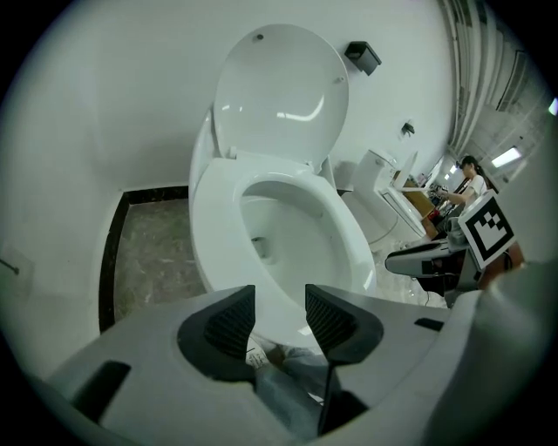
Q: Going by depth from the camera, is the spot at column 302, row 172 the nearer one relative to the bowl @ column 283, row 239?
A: yep
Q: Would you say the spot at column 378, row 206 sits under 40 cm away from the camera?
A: nope
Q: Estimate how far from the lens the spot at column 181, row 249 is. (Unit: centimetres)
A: approx. 50.9 cm
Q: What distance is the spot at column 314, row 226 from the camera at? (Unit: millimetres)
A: approx. 414 mm
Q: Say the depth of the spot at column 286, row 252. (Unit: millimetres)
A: approx. 431 mm
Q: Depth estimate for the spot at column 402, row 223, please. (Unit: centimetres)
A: approx. 67.8 cm
